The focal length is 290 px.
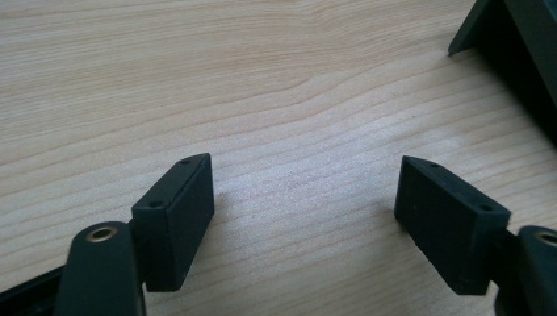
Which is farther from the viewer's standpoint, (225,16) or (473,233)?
(225,16)

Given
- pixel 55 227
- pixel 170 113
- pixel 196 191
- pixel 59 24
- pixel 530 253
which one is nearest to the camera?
pixel 530 253

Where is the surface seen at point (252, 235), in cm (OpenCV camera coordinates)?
(-0.9, 2.7, 10.2)

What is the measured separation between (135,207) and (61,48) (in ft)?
0.437

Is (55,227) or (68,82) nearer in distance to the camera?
(55,227)

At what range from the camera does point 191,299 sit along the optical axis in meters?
0.092

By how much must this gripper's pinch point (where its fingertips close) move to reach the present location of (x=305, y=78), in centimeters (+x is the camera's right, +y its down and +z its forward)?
(0.3, -4.6, 2.4)

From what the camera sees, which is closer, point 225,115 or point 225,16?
point 225,115

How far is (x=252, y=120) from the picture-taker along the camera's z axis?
126 millimetres

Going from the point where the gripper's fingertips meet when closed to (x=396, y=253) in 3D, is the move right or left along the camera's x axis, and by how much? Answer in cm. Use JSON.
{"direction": "right", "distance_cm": 3.1}

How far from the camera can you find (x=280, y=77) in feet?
0.453

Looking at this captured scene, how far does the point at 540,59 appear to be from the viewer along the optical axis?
109 mm

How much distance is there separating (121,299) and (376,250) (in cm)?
8.1

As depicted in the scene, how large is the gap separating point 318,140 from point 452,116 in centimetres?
6.2

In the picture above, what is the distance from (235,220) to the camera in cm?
10.4

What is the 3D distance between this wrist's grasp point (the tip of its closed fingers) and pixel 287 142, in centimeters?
1.7

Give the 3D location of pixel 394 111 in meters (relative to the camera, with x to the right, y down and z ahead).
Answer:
(0.053, -0.021, 0.129)

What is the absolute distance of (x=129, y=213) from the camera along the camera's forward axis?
0.344 feet

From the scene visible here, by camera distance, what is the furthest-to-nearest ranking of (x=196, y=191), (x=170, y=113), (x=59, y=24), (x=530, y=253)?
(x=59, y=24) > (x=170, y=113) > (x=196, y=191) > (x=530, y=253)

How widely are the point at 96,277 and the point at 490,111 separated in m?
0.156

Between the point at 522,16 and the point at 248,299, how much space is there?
0.145m

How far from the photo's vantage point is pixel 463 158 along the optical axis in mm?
117

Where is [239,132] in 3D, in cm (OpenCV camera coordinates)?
(-1.7, -1.1, 12.2)

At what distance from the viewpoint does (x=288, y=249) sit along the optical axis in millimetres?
100

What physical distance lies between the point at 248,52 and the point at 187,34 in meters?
0.036

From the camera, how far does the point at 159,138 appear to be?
0.120m

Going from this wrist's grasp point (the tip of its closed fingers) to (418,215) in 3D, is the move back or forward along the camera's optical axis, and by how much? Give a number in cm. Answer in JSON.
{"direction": "back", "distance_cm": 3.3}
